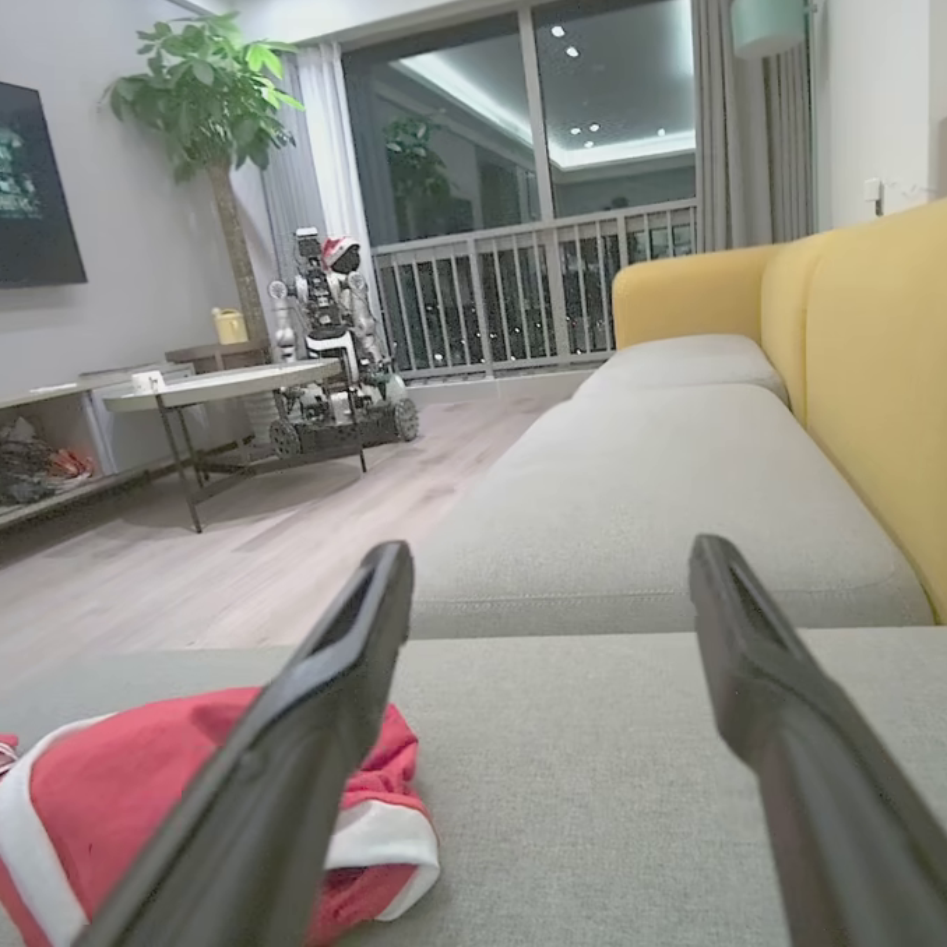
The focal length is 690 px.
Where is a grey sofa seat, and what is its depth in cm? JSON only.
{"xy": [641, 470], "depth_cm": 94.7}
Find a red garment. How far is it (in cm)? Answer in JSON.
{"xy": [76, 809], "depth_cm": 24.1}
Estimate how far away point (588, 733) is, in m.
0.38
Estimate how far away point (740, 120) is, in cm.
344.0
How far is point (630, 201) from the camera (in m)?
3.89
